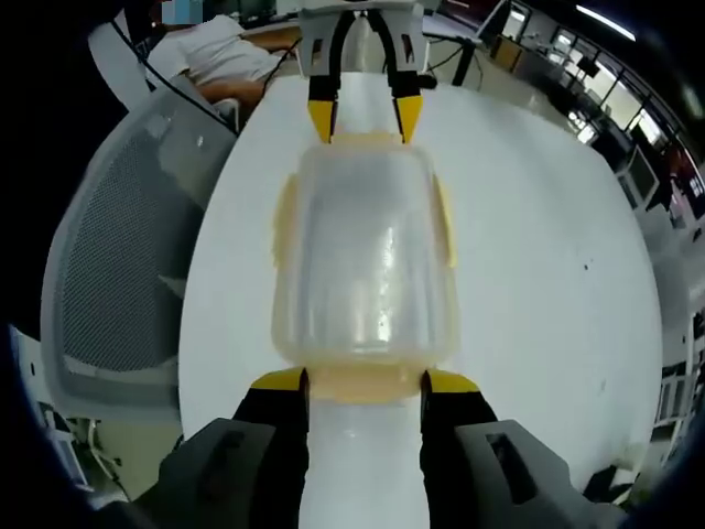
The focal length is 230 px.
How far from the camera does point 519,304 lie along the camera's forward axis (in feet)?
0.76

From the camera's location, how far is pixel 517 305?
22.9cm

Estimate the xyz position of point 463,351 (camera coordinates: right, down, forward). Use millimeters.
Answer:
(103, 83, 211)

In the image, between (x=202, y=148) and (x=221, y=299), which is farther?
(x=202, y=148)

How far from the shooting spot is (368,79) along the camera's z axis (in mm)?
399

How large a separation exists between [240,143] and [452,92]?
477 millimetres

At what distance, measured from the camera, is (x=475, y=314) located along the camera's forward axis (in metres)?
0.22

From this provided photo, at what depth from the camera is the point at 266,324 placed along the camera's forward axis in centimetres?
21.3

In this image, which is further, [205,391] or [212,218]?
[212,218]

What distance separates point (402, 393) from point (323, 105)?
0.691 ft

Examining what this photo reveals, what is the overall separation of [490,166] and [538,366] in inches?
11.82

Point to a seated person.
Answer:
(215, 61)

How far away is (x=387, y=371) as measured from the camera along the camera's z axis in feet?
0.38

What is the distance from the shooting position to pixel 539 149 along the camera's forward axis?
35.8 centimetres

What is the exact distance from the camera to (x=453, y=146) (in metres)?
0.32

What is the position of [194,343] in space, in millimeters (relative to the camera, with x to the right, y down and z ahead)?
(-184, 82, 199)

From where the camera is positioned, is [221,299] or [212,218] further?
[212,218]

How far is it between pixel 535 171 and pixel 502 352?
345 mm
